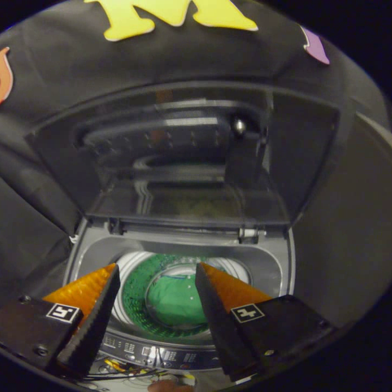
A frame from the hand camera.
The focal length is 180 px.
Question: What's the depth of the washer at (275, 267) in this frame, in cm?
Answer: The washer at (275, 267) sits about 24.6 cm away.

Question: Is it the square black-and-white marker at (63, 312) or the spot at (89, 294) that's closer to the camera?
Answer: The square black-and-white marker at (63, 312) is in front.

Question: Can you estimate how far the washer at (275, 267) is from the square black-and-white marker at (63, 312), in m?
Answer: About 0.289 m apart.

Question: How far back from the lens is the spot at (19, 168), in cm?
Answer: Roughly 50.6 cm from the viewpoint.

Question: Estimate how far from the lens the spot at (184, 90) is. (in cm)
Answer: Close to 12.0 cm.

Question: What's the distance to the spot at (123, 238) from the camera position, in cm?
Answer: Roughly 27.0 cm.

